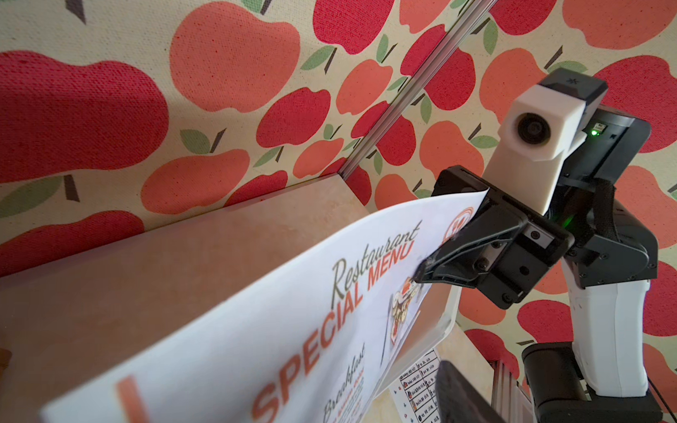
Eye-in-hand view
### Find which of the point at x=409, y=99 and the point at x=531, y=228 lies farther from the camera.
point at x=409, y=99

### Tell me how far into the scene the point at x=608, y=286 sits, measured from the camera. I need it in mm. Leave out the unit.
233

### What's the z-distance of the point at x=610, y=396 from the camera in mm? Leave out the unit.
305

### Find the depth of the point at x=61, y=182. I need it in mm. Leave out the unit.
299

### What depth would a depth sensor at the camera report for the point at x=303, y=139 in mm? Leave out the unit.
610

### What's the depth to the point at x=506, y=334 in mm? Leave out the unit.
801

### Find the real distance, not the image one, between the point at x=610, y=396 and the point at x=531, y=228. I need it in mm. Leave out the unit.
287

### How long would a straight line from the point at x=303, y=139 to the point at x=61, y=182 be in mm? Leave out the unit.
398

